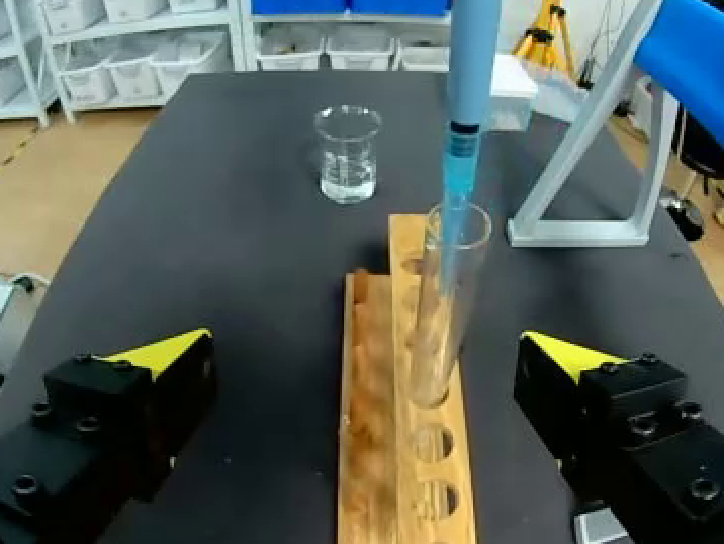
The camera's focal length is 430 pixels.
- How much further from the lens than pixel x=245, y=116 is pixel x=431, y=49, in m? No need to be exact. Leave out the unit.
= 1.3
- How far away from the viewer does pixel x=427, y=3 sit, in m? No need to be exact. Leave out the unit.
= 1.5
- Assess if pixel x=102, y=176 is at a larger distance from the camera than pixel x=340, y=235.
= yes
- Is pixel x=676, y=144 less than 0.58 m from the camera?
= no
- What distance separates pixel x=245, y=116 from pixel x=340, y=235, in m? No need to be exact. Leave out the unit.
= 0.3
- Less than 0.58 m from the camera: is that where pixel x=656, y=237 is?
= yes
